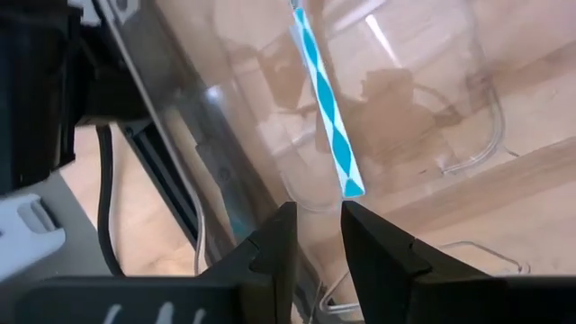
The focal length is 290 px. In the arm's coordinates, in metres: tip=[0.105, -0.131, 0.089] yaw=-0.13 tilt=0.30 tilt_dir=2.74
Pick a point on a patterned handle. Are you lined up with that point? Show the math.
Patterned handle: at (345, 160)
Going straight down, the gripper lands at: (345, 157)
Offset right in the image ≈ 0.000 m
Offset up in the image ≈ -0.002 m
Image right, in the arm's axes = (cos(yaw), sin(yaw)) = (cos(-0.13), sin(-0.13)) = (0.992, -0.130)
Image up, in the arm's axes = (-sin(yaw), cos(yaw)) = (0.130, 0.992)
Move = offset right × image right + offset up × image up = 0.000 × (0.992, -0.130) + (-0.002) × (0.130, 0.992) = (0.000, -0.002) m
New position = tip + move = (0.105, -0.131) + (0.000, -0.002) = (0.105, -0.133) m
Distance to move = √(0.000² + (-0.002)²) = 0.002 m
Lined up (within 0.02 m)? 0.002 < 0.02, so yes
